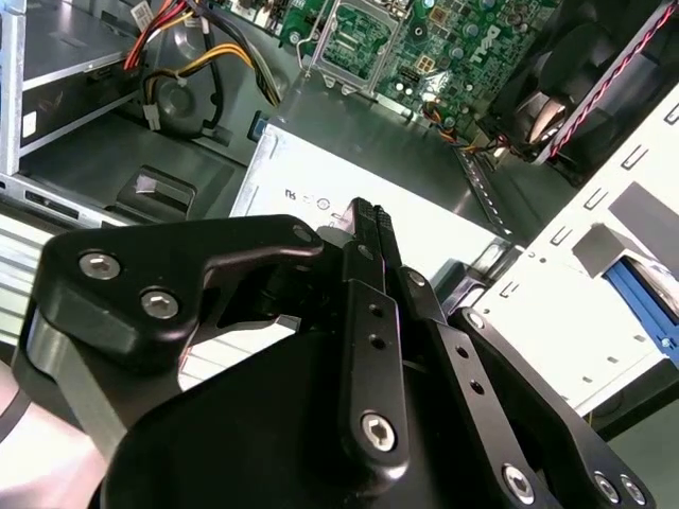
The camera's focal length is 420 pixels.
Prompt: The perforated wall at x=552, y=308 — depth?
Response: I'd estimate 44.5 centimeters.

Prompt: Give me the depth of the disk at x=646, y=302.
Response: Its depth is about 32.2 centimeters.

Prompt: I'm trying to tell which is farther from the camera, the spot at pixel x=499, y=443 or the spot at pixel x=105, y=62.
Response: Looks like the spot at pixel x=105, y=62.

Prompt: Which of these two is further from the camera: the spot at pixel x=408, y=227, the spot at pixel x=127, y=41?
Response: The spot at pixel x=127, y=41 is the farther one.

Prompt: Depth-wise, which is further back, the spot at pixel x=606, y=57 or the spot at pixel x=673, y=323?
Response: Probably the spot at pixel x=673, y=323.

Prompt: how far away is the perforated wall at x=552, y=308 from the disk at x=646, y=302
Response: Roughly 12.5 centimeters in a straight line.

